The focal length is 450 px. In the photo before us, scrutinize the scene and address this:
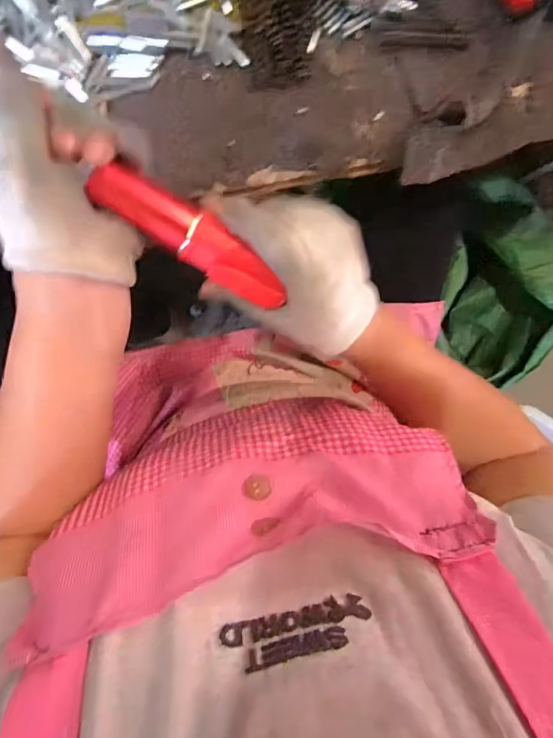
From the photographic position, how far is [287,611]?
0.21m

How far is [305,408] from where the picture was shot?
340mm

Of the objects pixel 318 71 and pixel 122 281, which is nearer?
pixel 122 281

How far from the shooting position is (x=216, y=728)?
0.565ft

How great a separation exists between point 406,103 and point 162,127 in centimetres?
19.2

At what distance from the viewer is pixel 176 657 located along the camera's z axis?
0.633ft

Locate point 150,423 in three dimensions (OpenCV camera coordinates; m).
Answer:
(-0.140, 0.060, 0.492)

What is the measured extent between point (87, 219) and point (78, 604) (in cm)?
19.5

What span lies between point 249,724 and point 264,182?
33.2 cm

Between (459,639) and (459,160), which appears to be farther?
(459,160)

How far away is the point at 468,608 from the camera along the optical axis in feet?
0.68

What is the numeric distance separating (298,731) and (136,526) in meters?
0.13

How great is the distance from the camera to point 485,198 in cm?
76.1

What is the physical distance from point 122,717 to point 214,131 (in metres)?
0.35

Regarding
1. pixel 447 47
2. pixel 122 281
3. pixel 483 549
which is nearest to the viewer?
pixel 483 549

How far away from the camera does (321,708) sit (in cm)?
17.3

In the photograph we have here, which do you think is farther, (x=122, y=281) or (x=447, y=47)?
(x=447, y=47)

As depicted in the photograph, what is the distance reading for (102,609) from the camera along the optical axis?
0.21 m

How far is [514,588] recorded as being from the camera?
0.21 m

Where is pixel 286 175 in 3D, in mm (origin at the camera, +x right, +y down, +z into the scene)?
(8, -151, 348)

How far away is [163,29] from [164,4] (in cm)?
1.7

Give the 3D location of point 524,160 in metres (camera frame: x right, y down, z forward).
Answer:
(0.390, -0.327, 0.701)

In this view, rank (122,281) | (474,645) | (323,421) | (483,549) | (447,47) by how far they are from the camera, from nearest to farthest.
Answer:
(474,645) → (483,549) → (122,281) → (323,421) → (447,47)
